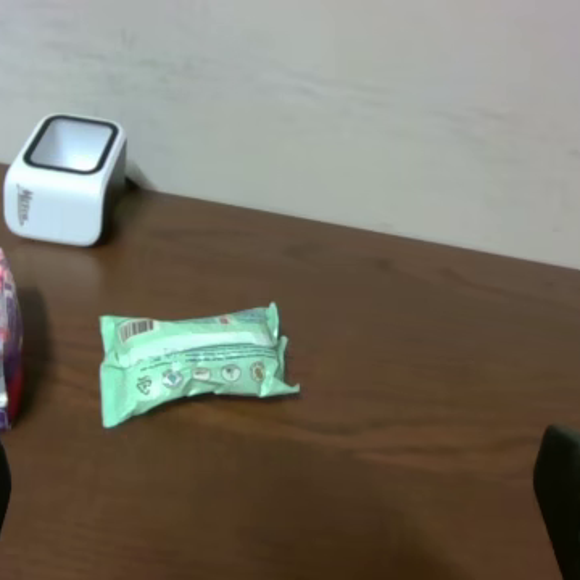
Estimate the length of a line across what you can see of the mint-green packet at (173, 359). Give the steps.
Real span ≈ 12.4 cm
Edge pixels: (101, 372), (286, 339)
Span in pixels = √((286 − 101)² + (372 − 339)²) = 188 px
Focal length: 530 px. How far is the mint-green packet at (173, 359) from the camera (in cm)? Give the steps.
Distance from the camera = focal length × real span / span in pixels = 530 × 12.4 / 188 = 35.0 cm
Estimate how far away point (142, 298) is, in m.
0.43
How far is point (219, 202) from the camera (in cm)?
61.8
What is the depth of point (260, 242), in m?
0.55
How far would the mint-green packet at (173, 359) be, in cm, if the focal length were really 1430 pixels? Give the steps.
Distance from the camera = focal length × real span / span in pixels = 1430 × 12.4 / 188 = 94.3 cm
